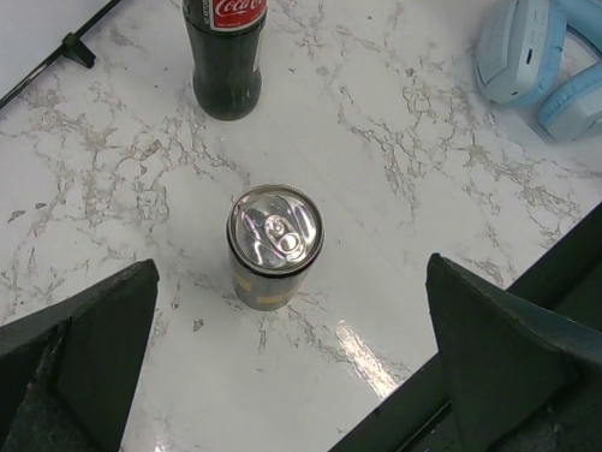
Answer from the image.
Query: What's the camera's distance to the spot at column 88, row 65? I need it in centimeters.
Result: 44.6 cm
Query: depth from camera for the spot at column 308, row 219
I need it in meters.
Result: 0.275 m
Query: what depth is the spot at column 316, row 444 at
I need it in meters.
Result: 0.368 m
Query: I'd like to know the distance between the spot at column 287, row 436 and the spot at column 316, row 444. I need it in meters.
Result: 0.023 m
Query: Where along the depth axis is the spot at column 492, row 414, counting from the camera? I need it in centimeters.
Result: 10.1 cm
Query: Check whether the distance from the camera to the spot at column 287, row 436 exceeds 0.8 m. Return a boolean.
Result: false
